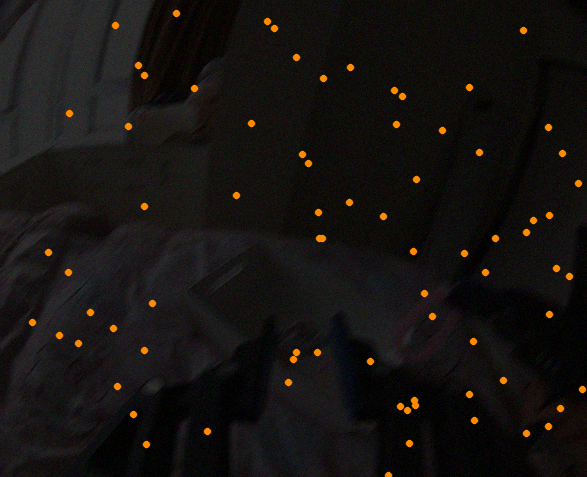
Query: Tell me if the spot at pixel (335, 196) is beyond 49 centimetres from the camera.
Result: Yes
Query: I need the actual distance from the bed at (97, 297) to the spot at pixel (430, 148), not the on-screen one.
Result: Approximately 142.0 centimetres
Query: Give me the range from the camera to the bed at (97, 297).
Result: Approximately 32.7 centimetres
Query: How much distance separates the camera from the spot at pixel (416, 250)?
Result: Approximately 140.9 centimetres
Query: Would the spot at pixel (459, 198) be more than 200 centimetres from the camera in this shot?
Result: No
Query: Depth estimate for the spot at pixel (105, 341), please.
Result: Approximately 27.6 centimetres
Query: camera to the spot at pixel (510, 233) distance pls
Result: Approximately 116.0 centimetres
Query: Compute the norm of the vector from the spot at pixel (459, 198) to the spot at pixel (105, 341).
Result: Approximately 162.7 centimetres
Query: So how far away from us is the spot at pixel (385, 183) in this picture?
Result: Approximately 118.4 centimetres
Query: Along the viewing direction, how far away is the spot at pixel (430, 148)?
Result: Approximately 108.5 centimetres
